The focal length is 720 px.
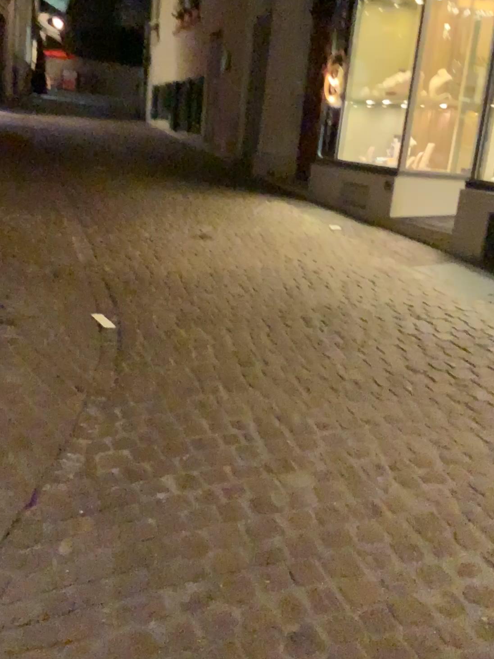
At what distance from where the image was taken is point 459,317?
408 cm

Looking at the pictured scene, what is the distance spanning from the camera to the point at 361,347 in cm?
356

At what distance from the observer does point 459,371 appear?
3.33 meters

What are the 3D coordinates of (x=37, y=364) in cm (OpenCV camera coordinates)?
(-92, 16, 313)

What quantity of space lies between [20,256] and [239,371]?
2.05 meters

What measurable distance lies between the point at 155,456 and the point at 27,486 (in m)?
0.45

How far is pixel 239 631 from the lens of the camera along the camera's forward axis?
178 cm

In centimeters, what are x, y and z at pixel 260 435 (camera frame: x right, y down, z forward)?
(5, 39, 271)

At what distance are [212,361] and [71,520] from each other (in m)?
1.27

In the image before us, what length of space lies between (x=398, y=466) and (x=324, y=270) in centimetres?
253

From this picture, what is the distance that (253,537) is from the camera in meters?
2.13

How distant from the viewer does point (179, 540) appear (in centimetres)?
211

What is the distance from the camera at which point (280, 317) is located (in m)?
3.92

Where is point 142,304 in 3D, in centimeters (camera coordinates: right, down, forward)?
(-59, -14, 399)

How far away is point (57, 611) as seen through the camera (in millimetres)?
1844

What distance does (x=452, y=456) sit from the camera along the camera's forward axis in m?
2.60

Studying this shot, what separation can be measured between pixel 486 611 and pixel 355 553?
14.3 inches
